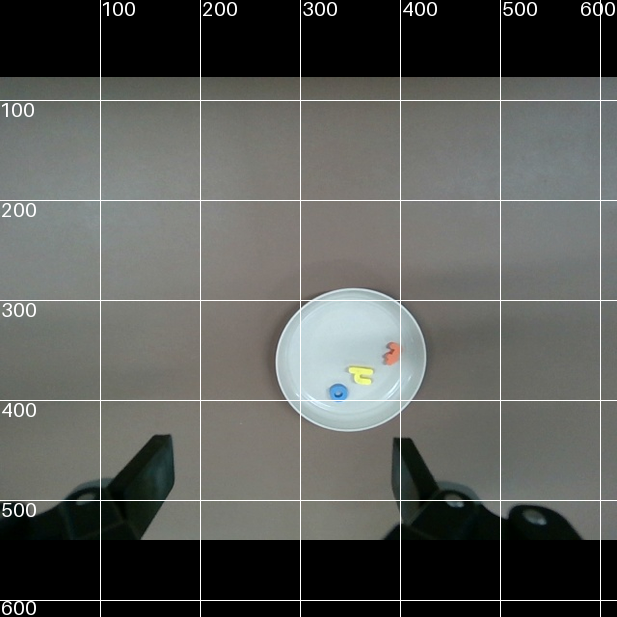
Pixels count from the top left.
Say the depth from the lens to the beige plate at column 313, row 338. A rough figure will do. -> About 50 cm.
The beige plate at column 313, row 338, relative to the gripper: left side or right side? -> Right.
